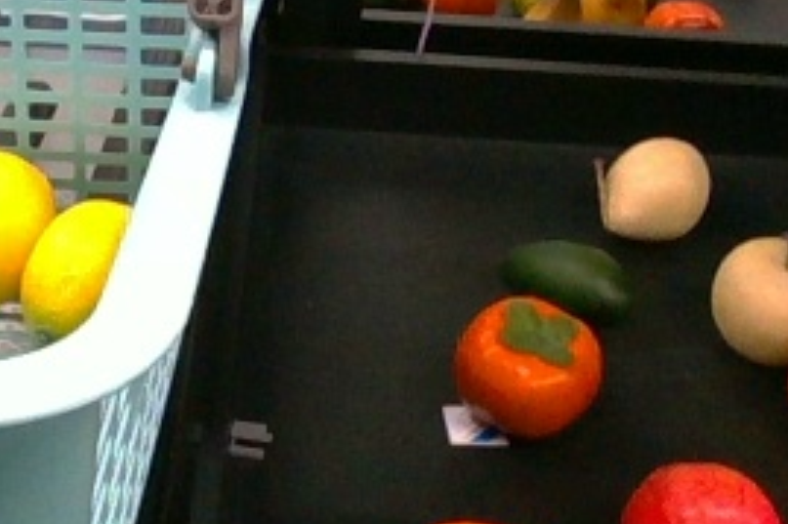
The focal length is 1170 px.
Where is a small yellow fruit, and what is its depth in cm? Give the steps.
Position in the image: (71, 262)
Edges: (43, 330), (95, 200)
Size in pixels = sqrt((95 - 43)**2 + (330 - 200)**2) = 140 px
Actual size ~ 6.1 cm
Distance from the camera = focal length * actual size / size in pixels = 1170 * 6.1 / 140 = 51.0 cm
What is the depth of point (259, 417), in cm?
72.5
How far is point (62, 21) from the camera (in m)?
0.55
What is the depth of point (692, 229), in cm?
92.9
